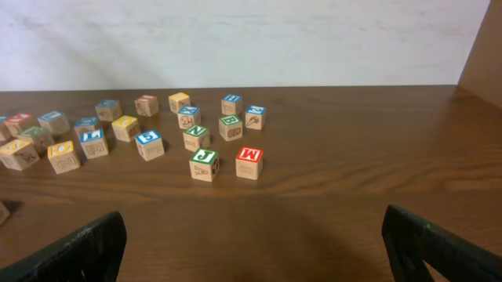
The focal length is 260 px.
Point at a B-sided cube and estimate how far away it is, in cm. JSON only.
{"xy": [205, 160], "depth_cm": 32.7}
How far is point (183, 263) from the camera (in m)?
0.244
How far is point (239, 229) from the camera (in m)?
0.277
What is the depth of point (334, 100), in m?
0.551
